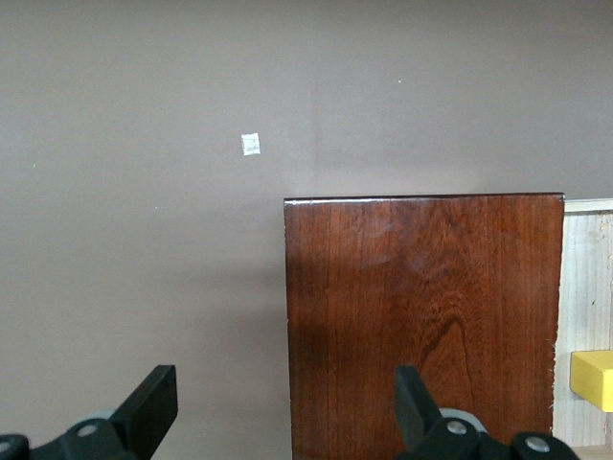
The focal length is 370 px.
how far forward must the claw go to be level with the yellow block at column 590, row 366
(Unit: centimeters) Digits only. 24.6
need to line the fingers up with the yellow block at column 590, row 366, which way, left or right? right
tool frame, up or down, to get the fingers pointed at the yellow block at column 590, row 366 down
